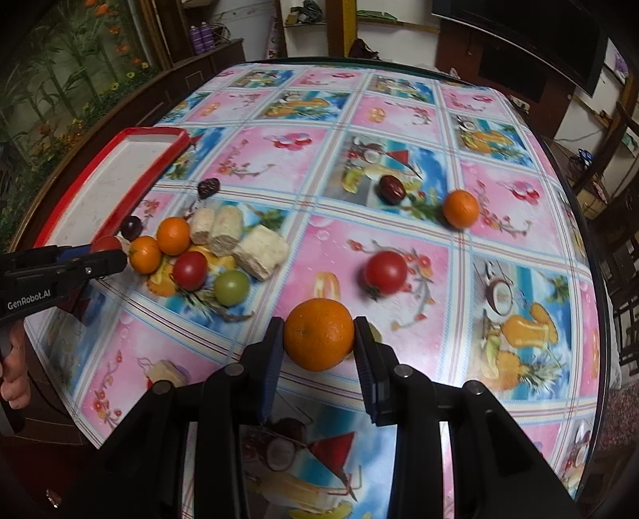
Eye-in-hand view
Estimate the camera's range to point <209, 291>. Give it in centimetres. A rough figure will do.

18cm.

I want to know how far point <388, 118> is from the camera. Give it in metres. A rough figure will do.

0.29m.

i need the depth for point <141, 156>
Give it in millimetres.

294mm.

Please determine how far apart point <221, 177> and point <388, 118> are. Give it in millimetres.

239mm.

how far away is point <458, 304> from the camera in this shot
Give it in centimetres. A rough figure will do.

16cm.

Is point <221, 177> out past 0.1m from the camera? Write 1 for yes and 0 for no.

1

